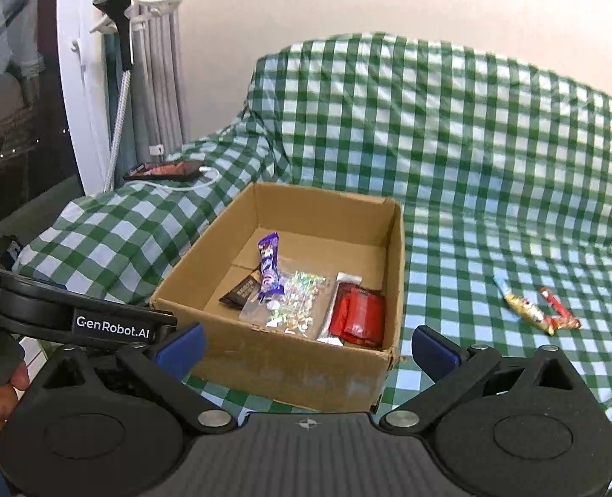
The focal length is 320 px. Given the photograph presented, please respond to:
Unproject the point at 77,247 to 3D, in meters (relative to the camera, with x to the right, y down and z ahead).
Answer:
(-0.319, -0.002, 0.363)

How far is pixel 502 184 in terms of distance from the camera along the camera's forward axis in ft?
2.160

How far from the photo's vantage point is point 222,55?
92.3cm

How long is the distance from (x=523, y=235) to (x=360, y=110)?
19.93 inches

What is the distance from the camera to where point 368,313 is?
16.88 inches

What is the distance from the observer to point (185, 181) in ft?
1.781

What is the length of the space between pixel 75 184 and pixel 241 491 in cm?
134.5

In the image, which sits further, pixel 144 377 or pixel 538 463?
pixel 144 377

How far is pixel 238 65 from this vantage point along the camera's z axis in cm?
92.7

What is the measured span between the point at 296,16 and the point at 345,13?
15.2 cm

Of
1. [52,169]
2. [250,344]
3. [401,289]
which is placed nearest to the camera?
[250,344]

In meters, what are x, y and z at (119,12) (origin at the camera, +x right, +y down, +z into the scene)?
(-0.485, -0.611, 0.545)

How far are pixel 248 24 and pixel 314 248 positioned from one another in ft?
2.594

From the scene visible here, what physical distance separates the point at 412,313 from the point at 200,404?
48.1 cm

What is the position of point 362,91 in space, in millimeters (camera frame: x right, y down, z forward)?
(134, -380, 697)

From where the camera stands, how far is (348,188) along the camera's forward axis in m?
0.789

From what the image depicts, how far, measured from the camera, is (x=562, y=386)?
6.0 cm

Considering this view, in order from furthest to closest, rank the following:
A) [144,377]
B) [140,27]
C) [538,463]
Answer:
1. [140,27]
2. [144,377]
3. [538,463]

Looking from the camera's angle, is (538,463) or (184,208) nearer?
(538,463)

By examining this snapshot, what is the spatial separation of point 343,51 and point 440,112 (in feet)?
0.918

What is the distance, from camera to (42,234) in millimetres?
368

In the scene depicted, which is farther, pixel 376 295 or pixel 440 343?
pixel 376 295

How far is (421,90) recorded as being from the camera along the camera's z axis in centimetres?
65.0
